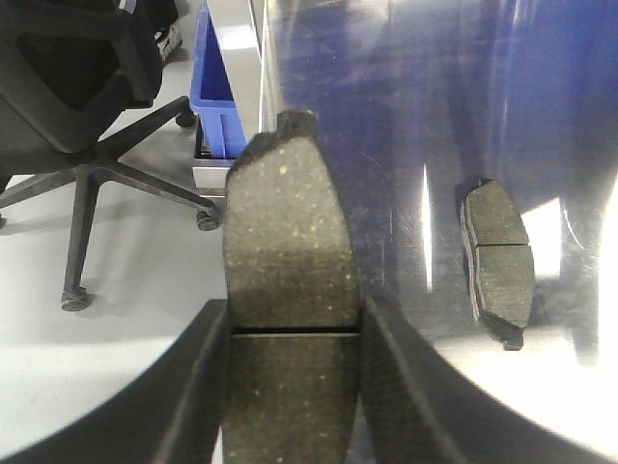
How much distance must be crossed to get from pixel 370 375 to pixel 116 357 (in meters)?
1.07

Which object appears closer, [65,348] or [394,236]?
[394,236]

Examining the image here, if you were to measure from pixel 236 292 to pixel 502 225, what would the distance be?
0.25m

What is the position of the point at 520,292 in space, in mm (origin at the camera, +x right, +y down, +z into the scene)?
(136, 48, 290)

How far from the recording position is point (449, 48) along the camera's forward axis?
0.41 meters

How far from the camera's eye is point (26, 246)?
120.8 centimetres

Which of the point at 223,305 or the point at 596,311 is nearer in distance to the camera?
the point at 223,305

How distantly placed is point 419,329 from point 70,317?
1.02m

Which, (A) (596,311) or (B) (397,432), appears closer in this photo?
(B) (397,432)

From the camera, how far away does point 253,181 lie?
11.6cm

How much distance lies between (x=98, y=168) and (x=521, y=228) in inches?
39.74

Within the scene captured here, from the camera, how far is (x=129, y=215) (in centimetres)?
122.7

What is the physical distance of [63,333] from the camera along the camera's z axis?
3.584 feet

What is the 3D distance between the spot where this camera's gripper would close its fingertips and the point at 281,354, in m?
0.01

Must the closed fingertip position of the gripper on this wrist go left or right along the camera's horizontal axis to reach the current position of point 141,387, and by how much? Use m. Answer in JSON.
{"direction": "left", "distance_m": 0.025}

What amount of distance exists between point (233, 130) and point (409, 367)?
0.79m

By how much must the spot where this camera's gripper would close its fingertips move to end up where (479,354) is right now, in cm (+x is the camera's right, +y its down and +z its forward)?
(10.7, 5.3, 16.1)

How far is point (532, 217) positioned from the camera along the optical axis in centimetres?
32.3

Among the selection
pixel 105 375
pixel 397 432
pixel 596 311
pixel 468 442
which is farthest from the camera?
pixel 105 375

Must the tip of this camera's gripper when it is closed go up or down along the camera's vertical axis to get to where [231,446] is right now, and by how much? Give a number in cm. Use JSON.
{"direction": "down", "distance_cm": 2.7}

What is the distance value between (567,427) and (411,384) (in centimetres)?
23.3

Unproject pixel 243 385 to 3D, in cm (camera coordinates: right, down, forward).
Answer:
(-1.2, 4.1, 11.5)

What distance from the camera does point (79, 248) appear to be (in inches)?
41.74

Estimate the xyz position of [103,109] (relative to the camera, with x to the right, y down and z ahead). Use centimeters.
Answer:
(-33.4, -18.0, 84.5)

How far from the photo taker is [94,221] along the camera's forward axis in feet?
4.02

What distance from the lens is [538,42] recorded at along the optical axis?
40.8cm

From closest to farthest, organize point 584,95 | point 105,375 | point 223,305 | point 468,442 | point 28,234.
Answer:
point 468,442
point 223,305
point 584,95
point 105,375
point 28,234
